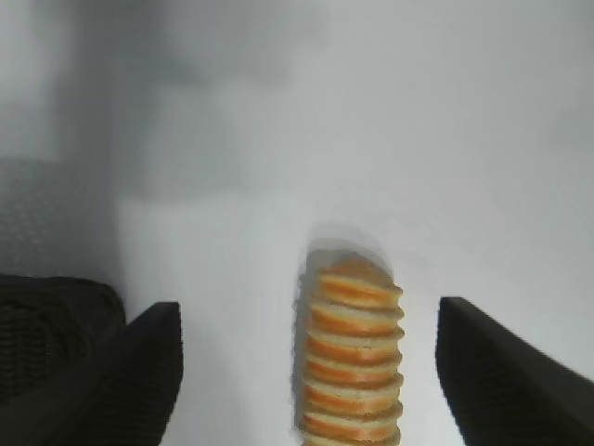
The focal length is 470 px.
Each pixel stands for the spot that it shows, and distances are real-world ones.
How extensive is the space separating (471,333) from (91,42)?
278 millimetres

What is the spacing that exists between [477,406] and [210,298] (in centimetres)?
22.3

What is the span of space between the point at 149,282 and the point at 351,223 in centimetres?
13.2

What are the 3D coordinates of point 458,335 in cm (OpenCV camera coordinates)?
(3.5, 2.8, 10.7)

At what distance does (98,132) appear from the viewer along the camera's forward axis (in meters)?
0.293

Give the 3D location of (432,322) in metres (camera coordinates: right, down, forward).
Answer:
(0.082, 0.068, 0.296)

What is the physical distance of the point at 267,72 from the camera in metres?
0.285

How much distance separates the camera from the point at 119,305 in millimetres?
297

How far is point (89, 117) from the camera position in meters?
0.293

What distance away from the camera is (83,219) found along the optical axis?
0.978 ft

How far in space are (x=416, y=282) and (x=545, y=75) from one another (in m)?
0.142

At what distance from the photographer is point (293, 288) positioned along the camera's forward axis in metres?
0.299

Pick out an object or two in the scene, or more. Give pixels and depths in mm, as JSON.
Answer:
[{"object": "loaf", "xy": [354, 358], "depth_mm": 265}]

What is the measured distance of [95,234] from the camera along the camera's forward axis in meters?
0.299

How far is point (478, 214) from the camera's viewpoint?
28.8 centimetres
